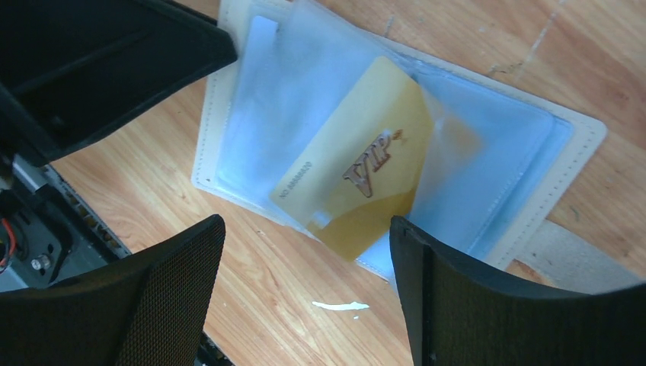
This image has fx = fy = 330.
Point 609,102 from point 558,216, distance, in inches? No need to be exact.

Straight line: 2 inches.

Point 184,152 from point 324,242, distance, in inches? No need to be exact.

Straight line: 4 inches.

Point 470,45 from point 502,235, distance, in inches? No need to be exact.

Straight line: 3 inches.

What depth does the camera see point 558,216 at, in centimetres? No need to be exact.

Point 558,216 sits about 13 centimetres away.

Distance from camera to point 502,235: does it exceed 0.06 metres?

Yes.

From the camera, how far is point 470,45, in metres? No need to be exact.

Looks like 0.13 metres.

